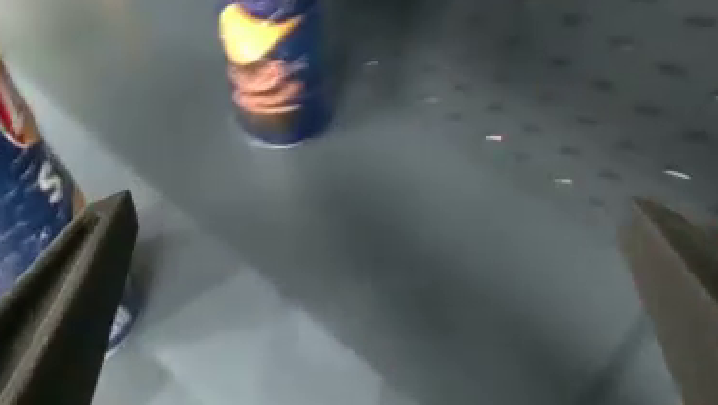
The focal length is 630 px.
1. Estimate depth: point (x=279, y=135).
399 millimeters from the camera.
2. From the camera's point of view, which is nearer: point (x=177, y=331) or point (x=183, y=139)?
point (x=177, y=331)
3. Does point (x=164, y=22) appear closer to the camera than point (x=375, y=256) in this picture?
No.
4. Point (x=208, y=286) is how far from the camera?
Looks like 353 millimeters.
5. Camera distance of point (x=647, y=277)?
112 millimeters.
